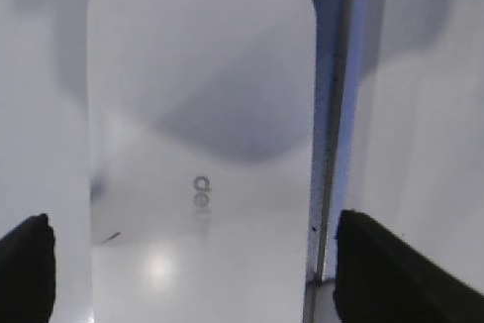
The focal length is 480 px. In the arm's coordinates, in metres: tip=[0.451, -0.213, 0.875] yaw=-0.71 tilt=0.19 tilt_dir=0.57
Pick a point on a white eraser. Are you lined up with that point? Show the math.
White eraser: pixel (202, 121)
Going straight down, the gripper lands at: (189, 217)
Error right in the picture ≈ 0.004 m
Error up in the picture ≈ 0.027 m
Picture right, in the arm's axes = (cos(yaw), sin(yaw)) = (cos(-0.71), sin(-0.71)) = (0.758, -0.652)
Picture up, in the arm's axes = (-sin(yaw), cos(yaw)) = (0.652, 0.758)
Move = error right × picture right + error up × picture up = 0.004 × (0.758, -0.652) + 0.027 × (0.652, 0.758) = (0.021, 0.018) m
Goal = tip + move = (0.451, -0.213) + (0.021, 0.018) = (0.472, -0.195) m
Length of the move = √(0.021² + 0.018²) = 0.028 m
Lined up (within 0.02 m)? 0.028 ≥ 0.02, so no
